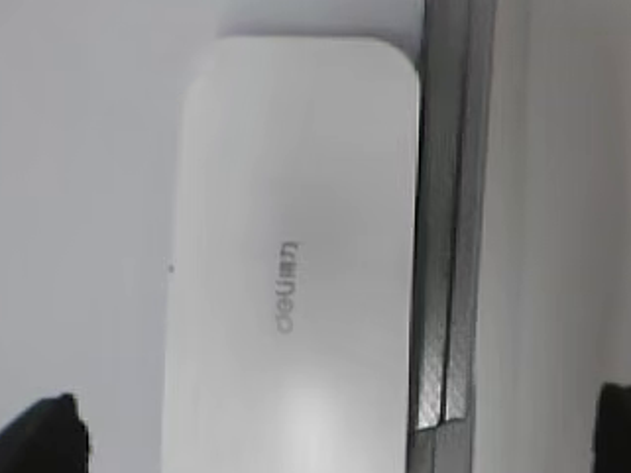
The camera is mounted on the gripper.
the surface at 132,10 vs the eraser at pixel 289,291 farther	the surface at 132,10
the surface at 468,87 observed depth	27 centimeters
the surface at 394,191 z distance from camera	24 centimeters
